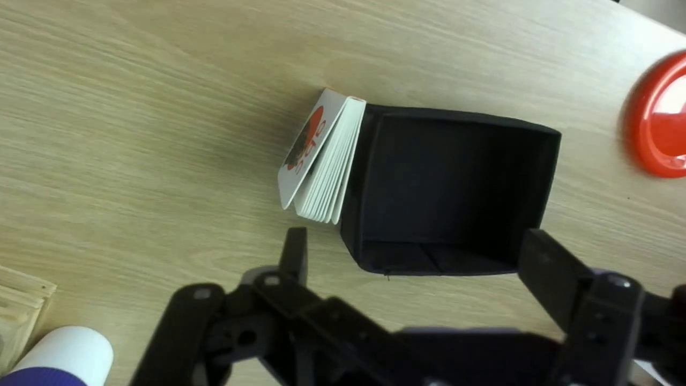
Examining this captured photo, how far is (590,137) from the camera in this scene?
1.359ft

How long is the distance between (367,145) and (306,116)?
73 mm

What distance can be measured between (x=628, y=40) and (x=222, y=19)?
1.262 ft

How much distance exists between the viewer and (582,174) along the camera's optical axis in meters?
0.426

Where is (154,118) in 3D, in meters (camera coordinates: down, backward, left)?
(-0.064, -0.329, 0.158)

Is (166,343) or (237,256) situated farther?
(237,256)

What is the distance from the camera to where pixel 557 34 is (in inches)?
14.67

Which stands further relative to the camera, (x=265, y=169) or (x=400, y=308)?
(x=400, y=308)

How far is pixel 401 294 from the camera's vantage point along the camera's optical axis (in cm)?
43.1

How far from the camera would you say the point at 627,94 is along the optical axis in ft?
1.335

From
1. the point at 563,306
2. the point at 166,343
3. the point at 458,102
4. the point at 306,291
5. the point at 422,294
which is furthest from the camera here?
the point at 422,294

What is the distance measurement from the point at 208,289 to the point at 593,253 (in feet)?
1.596

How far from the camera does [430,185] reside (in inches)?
15.33

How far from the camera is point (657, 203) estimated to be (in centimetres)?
45.7

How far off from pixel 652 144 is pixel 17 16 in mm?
594

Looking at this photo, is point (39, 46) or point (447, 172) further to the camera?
point (447, 172)

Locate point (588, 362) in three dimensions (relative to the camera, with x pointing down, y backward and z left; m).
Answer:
(0.032, -0.075, -0.047)

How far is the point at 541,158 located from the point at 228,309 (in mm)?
335

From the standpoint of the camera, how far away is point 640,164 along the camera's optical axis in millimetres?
436

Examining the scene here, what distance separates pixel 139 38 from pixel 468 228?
34.6 centimetres

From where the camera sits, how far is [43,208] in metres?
0.336

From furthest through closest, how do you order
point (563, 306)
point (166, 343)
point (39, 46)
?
1. point (39, 46)
2. point (563, 306)
3. point (166, 343)

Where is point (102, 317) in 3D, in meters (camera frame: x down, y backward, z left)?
(0.117, -0.376, 0.230)
